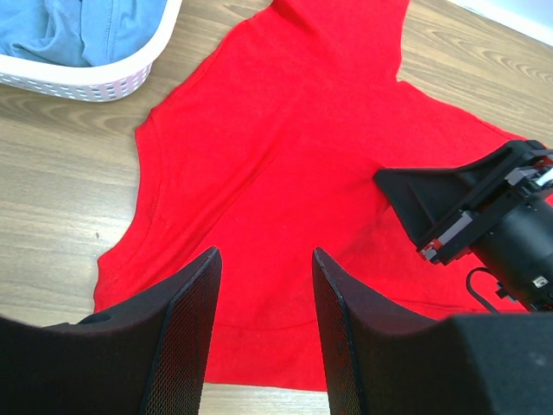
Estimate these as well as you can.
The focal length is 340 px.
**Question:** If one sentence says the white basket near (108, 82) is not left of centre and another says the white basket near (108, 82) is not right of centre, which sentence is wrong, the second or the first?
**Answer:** the first

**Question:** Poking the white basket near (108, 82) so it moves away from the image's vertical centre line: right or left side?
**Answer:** right

